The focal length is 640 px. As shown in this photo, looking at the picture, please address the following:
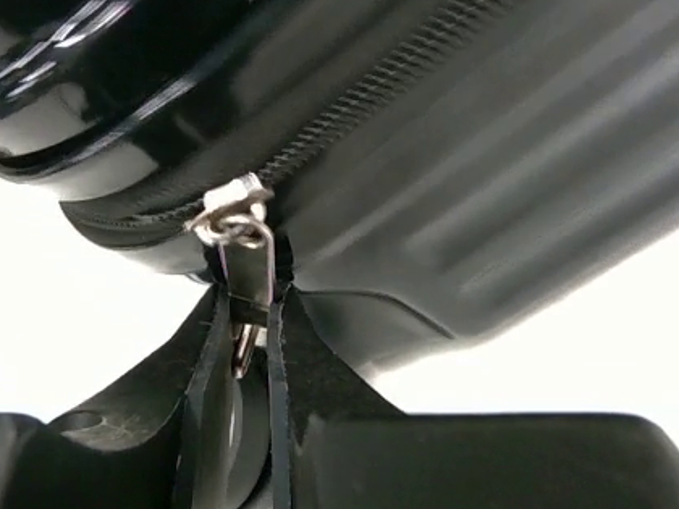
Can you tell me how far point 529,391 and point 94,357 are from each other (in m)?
0.228

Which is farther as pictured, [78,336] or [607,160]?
[78,336]

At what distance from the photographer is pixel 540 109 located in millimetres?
127

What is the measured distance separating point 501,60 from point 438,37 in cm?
1.4

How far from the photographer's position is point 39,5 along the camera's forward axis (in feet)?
0.321

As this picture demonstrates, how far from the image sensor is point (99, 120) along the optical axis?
0.359ft

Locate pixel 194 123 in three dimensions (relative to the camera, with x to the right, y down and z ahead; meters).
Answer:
(-0.026, -0.024, 0.112)

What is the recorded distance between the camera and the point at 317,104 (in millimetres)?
114

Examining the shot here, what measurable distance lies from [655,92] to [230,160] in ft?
0.284

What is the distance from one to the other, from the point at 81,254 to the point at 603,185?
1.055 feet

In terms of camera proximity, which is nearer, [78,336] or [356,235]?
[356,235]

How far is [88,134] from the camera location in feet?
0.364

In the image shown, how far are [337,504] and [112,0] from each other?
9.2cm

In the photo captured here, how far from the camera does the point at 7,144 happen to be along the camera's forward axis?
0.111 m

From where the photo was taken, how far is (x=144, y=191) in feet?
0.395

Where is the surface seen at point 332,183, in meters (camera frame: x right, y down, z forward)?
(-0.002, -0.015, 0.127)

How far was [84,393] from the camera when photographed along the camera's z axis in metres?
0.318

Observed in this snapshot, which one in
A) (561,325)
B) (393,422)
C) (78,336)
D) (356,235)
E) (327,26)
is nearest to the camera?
(393,422)

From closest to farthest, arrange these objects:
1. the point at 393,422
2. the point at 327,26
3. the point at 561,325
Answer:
the point at 393,422 → the point at 327,26 → the point at 561,325

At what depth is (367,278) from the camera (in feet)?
0.497

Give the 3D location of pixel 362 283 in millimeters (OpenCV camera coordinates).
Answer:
(5, 6, 152)

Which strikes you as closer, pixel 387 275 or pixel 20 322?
pixel 387 275
